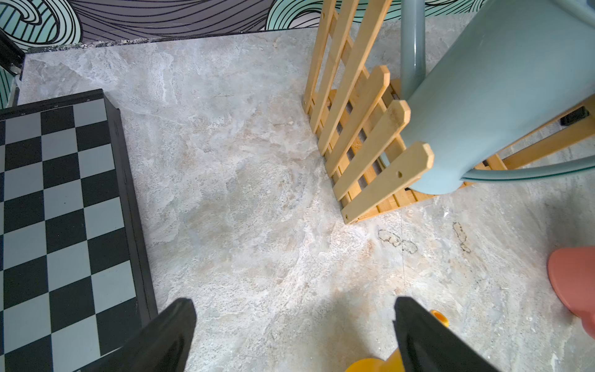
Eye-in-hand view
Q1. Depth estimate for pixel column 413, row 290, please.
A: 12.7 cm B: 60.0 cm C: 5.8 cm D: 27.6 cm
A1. D

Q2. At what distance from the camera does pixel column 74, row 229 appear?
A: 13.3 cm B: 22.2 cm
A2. B

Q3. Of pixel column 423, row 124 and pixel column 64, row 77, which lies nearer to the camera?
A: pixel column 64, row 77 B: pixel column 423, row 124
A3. B

